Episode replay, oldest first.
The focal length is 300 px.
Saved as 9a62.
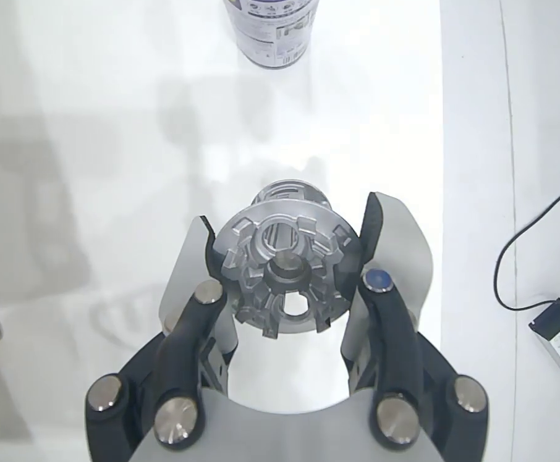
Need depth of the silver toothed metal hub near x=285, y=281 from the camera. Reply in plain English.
The silver toothed metal hub near x=285, y=281 is at a depth of 4.3 inches.
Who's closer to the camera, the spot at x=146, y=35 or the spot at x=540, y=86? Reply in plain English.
Of the spot at x=146, y=35 and the spot at x=540, y=86, the shallower in depth is the spot at x=146, y=35.
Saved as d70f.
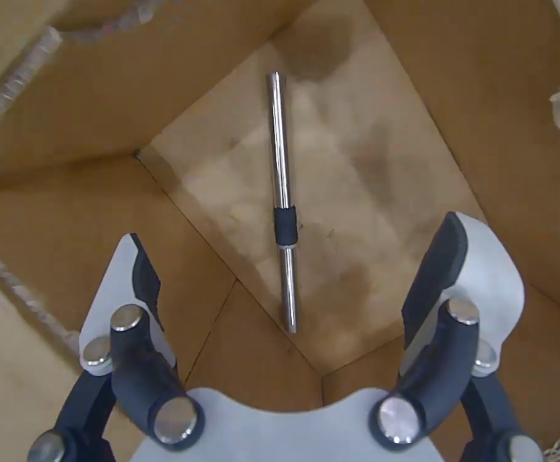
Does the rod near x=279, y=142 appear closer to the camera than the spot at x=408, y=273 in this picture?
yes
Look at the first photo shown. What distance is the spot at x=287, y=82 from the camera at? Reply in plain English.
Looking through the camera, the spot at x=287, y=82 is about 7.0 inches away.
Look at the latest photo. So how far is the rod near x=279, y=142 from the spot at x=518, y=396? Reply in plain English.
The Euclidean distance from the rod near x=279, y=142 to the spot at x=518, y=396 measures 9.4 inches.
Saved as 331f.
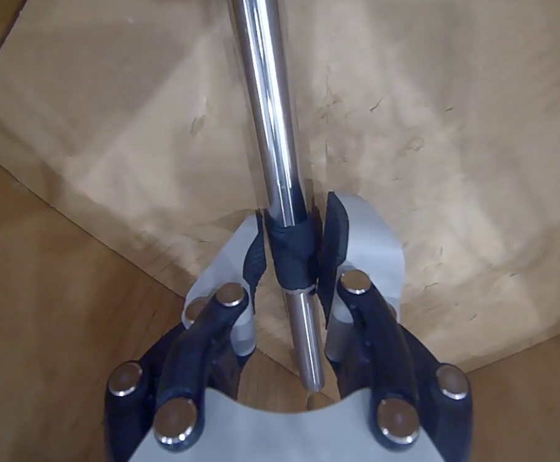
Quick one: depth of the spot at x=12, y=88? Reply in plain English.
The spot at x=12, y=88 has a depth from the camera of 4.3 inches.
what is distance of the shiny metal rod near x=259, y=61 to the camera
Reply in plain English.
Seen from the camera, the shiny metal rod near x=259, y=61 lies at a depth of 3.2 inches.
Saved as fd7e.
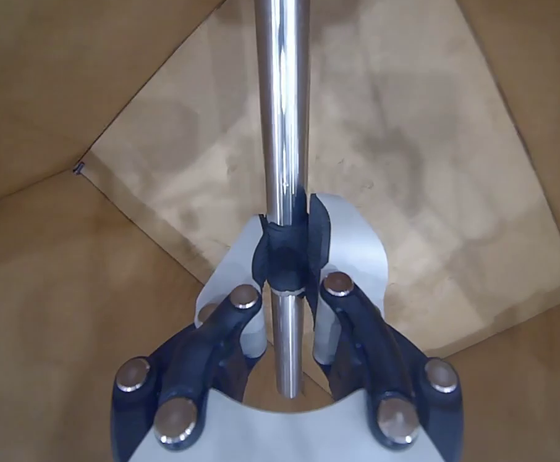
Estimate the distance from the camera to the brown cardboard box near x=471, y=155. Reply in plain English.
Relative to the camera, the brown cardboard box near x=471, y=155 sits at a depth of 6.3 inches.
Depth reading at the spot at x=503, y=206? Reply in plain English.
The camera is separated from the spot at x=503, y=206 by 6.8 inches.
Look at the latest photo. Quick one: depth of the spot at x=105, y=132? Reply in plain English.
The camera is separated from the spot at x=105, y=132 by 6.8 inches.
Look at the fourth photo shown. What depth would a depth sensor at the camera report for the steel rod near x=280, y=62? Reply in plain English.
The range from the camera to the steel rod near x=280, y=62 is 3.3 inches.
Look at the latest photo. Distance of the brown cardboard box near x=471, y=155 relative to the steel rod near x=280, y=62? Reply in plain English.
The distance from the steel rod near x=280, y=62 to the brown cardboard box near x=471, y=155 is 5.3 inches.
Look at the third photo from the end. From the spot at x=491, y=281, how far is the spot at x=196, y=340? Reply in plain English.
The distance from the spot at x=491, y=281 to the spot at x=196, y=340 is 7.3 inches.
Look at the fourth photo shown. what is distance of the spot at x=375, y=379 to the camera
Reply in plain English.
The estimated depth of the spot at x=375, y=379 from the camera is 2.6 inches.
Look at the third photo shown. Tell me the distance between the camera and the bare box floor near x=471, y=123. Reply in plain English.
The camera's distance to the bare box floor near x=471, y=123 comes out to 4.1 inches.
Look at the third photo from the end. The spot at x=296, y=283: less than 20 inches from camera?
yes
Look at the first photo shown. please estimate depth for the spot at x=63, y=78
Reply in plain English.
The picture puts the spot at x=63, y=78 at a depth of 7.1 inches.
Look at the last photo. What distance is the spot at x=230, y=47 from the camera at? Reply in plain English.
The spot at x=230, y=47 sits 5.7 inches from the camera.
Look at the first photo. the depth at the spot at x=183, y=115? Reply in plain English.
Relative to the camera, the spot at x=183, y=115 sits at a depth of 7.3 inches.
